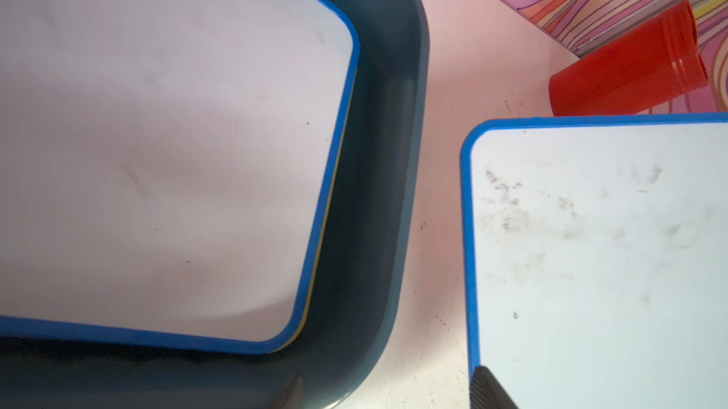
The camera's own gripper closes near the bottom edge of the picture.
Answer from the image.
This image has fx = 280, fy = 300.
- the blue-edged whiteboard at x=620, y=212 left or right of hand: Right
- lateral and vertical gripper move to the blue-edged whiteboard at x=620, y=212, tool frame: Right by 0.140 m, up by 0.027 m
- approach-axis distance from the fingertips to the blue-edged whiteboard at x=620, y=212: 0.084 m
